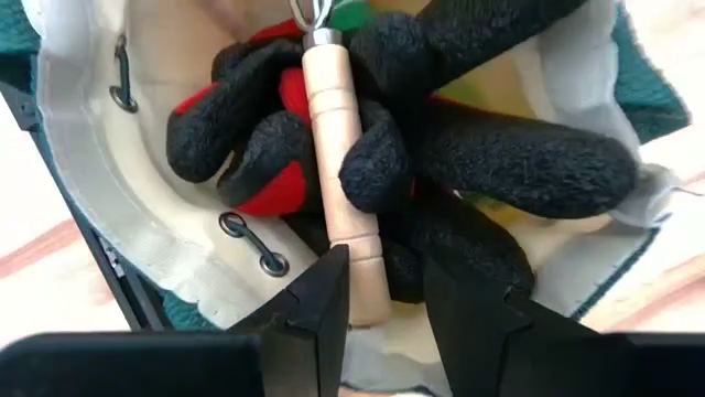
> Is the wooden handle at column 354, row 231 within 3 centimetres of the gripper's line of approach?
Yes
